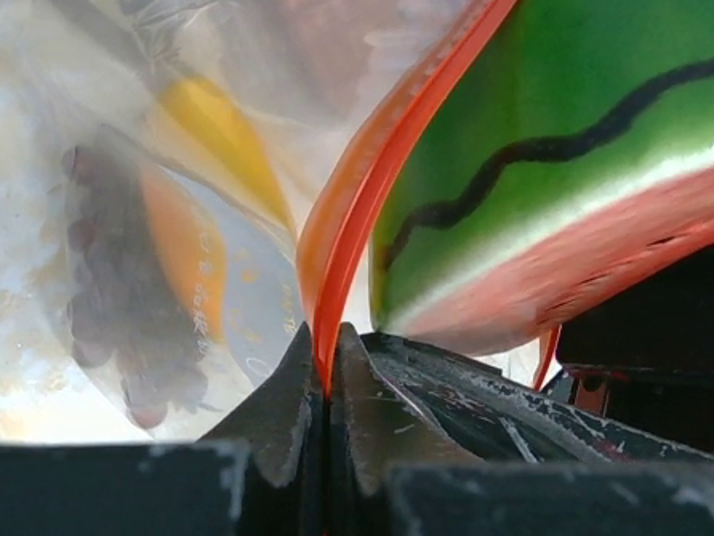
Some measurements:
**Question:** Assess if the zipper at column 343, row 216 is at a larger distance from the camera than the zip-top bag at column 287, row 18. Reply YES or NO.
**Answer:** NO.

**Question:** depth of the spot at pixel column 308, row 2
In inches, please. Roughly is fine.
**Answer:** 15

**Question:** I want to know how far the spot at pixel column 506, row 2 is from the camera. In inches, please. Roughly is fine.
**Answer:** 5

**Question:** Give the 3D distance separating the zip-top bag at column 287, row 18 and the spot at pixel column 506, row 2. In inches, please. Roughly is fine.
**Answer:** 11

